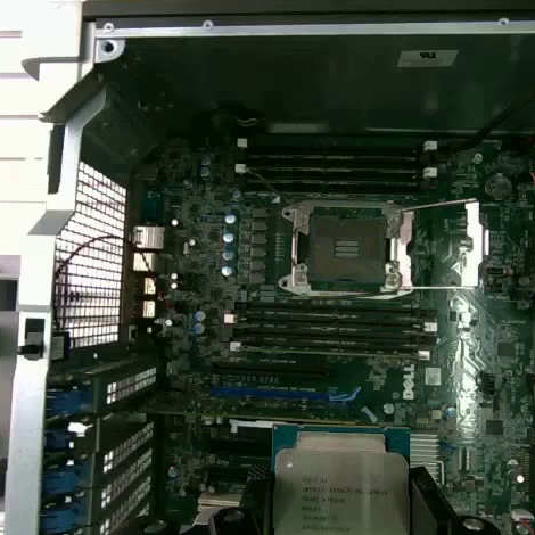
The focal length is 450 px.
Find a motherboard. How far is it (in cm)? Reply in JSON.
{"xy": [468, 376], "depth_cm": 35.2}
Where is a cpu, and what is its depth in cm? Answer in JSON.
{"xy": [342, 491], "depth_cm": 13.2}
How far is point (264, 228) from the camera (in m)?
0.375
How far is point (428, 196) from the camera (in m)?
0.364
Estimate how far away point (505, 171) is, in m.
0.362
